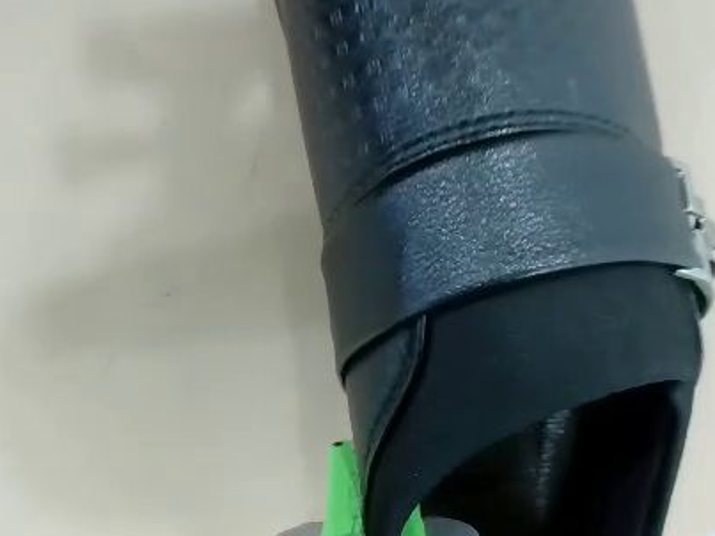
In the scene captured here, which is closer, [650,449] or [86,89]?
[650,449]

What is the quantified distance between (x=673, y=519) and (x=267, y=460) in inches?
7.79

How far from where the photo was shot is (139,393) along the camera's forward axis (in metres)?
0.215

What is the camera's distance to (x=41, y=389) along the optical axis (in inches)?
8.23

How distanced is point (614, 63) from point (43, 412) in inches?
8.31

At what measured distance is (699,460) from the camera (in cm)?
26.0

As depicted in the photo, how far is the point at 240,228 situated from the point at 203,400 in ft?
0.207

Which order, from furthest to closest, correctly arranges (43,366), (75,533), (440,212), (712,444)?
(712,444), (75,533), (43,366), (440,212)

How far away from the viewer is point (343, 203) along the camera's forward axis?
0.117 meters

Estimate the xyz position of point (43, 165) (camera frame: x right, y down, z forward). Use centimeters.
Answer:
(-10.0, -3.5, 18.9)

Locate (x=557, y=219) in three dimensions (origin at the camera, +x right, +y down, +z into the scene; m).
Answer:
(0.032, -0.008, 0.100)

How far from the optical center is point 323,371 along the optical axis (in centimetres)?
22.2

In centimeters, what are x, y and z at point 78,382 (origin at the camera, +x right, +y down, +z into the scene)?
(-9.8, 3.8, 21.0)

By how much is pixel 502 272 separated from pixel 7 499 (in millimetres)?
221

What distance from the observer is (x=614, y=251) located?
100 millimetres

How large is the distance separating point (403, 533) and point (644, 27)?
0.617ft

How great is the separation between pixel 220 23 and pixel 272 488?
0.165m

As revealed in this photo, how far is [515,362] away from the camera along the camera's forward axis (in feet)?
0.316

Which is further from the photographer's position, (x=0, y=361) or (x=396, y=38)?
(x=0, y=361)

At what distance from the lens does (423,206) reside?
10.5cm

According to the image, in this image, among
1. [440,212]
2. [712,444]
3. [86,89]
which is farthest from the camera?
[712,444]

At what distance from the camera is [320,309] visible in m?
0.215
